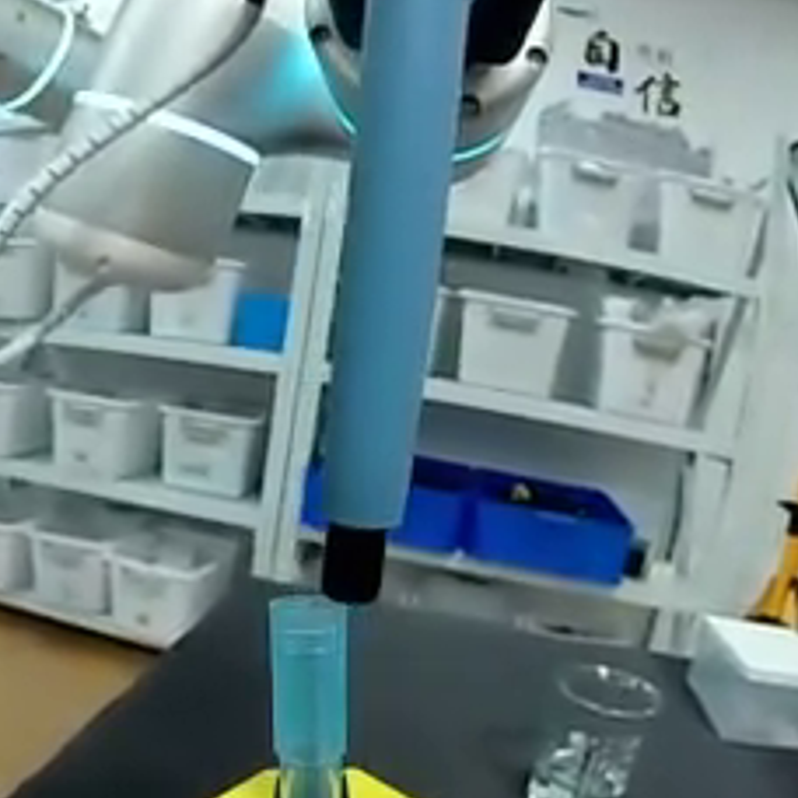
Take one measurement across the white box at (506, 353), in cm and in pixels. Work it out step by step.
True span ≈ 23.0 cm
Opposite edges: (501, 387), (517, 297)
Span in the image = √((517 − 501)² + (387 − 297)²) = 91 px
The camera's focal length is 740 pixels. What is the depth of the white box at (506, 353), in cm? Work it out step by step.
Distance from the camera = focal length × true span ÷ span in the image = 740 × 23.0 ÷ 91 = 187.0 cm
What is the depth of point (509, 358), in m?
1.78
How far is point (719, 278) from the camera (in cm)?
159.9
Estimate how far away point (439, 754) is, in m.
0.46
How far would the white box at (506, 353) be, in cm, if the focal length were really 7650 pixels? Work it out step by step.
Distance from the camera = focal length × true span ÷ span in the image = 7650 × 23.0 ÷ 91 = 1933.5 cm
